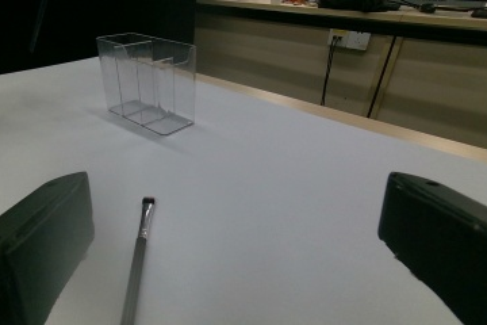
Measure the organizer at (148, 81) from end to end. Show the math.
Real span: about 13.2 cm
Edges: (146, 35), (146, 129)
Span in the image = 129 - 35 = 94 px
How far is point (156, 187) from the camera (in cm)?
28.0
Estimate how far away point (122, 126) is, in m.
0.388
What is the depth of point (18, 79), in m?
0.546
